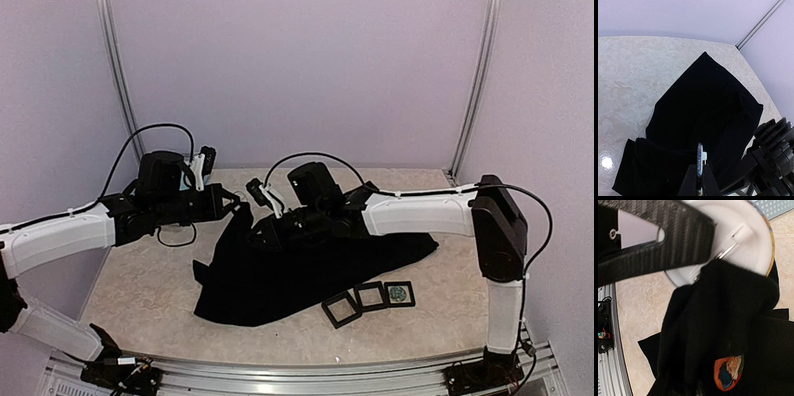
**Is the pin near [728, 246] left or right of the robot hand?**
right

